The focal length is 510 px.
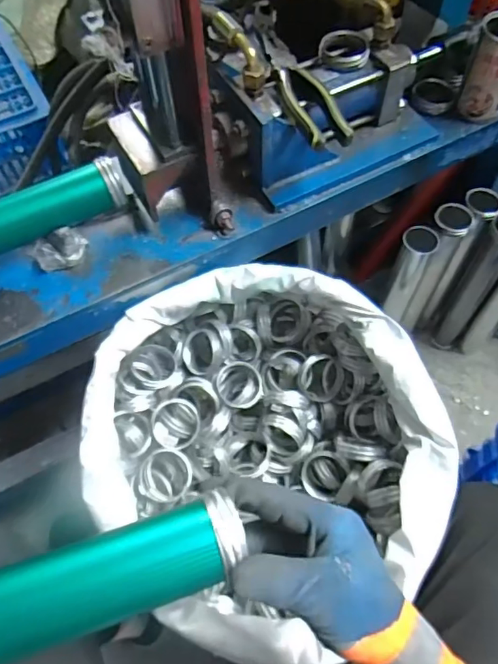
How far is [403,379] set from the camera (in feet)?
1.76

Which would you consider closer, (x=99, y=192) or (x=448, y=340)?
(x=99, y=192)

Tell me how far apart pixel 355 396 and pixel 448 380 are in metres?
0.49

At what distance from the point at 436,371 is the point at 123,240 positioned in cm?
70.1

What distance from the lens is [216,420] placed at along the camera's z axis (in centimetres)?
60.4

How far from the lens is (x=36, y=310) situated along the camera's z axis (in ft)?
1.79

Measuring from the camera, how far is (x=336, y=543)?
0.32m

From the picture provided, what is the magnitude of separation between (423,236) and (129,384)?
482 millimetres

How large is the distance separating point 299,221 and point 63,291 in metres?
0.29

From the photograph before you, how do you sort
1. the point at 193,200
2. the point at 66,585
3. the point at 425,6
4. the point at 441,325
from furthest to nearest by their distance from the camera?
the point at 441,325
the point at 425,6
the point at 193,200
the point at 66,585

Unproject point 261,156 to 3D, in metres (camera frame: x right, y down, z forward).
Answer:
(0.014, -0.196, 0.571)

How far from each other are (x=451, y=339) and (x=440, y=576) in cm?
64.8

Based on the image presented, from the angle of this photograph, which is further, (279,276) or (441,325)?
(441,325)

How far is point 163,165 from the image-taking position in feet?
1.71

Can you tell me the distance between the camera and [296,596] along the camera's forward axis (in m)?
0.30

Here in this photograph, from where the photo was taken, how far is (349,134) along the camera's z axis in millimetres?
529

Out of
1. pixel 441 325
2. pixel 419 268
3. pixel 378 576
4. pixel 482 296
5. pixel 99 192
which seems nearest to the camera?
pixel 378 576

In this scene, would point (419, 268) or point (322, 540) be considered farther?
point (419, 268)

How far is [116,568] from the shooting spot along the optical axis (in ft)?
0.99

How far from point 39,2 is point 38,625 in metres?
1.52

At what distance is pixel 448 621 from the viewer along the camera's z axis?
1.458ft

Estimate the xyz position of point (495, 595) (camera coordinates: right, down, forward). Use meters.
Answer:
(0.220, 0.235, 0.455)

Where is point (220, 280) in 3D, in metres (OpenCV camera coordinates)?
(-0.034, -0.060, 0.601)
